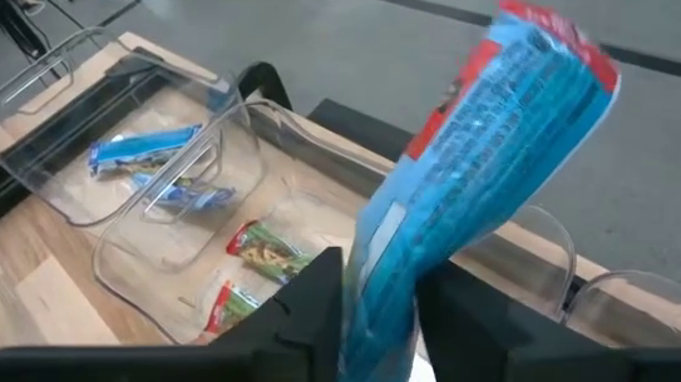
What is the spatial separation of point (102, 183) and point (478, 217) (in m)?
0.46

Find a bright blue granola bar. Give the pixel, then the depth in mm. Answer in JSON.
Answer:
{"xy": [477, 179], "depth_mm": 82}

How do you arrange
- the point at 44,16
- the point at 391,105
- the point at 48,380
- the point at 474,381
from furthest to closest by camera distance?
the point at 44,16
the point at 391,105
the point at 474,381
the point at 48,380

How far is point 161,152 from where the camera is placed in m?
0.43

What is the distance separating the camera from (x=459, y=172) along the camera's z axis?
3.26 inches

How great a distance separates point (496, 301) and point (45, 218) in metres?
0.50

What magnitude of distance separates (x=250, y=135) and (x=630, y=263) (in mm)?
1065

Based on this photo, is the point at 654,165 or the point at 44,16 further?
the point at 44,16

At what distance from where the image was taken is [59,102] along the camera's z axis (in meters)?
0.53

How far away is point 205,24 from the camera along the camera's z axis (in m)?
2.19

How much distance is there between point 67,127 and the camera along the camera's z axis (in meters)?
0.49

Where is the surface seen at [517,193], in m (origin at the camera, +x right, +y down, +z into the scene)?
(0.036, 0.001, 0.084)

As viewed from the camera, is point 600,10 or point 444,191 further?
point 600,10

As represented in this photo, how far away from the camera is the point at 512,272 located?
30.6cm

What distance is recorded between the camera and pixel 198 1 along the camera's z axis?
2352 mm

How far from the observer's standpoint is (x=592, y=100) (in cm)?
7.6

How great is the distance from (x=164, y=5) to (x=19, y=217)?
93.24 inches

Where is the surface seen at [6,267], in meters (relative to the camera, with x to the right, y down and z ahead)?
(-0.335, 0.077, 0.405)
